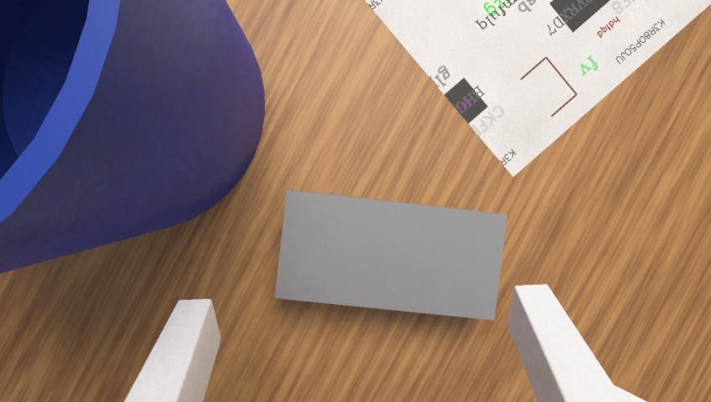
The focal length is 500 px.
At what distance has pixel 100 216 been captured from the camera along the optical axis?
7.5 centimetres

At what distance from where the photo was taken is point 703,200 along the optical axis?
17.1cm

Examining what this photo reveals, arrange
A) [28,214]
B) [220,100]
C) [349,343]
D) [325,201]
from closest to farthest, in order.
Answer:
[28,214], [220,100], [325,201], [349,343]

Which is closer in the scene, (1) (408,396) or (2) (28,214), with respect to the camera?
(2) (28,214)

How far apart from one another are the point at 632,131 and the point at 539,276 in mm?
59

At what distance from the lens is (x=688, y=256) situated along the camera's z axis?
0.564 feet

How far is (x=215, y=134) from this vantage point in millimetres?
104

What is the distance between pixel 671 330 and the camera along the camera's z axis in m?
0.172

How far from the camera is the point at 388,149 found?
0.540 feet

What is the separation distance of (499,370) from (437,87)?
9.8cm

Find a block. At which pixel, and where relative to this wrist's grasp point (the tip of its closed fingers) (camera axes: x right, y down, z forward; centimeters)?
(390,255), offset (0.9, -0.7, 4.7)

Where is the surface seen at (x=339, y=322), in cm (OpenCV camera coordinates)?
(-0.5, 4.0, 16.6)

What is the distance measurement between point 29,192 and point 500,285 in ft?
0.480

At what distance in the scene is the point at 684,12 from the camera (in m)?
0.168

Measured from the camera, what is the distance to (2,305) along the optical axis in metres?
0.159

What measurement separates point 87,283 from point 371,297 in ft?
0.302

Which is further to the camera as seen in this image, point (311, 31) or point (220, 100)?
point (311, 31)

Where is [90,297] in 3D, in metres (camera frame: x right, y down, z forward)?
(-0.085, 0.031, 0.161)
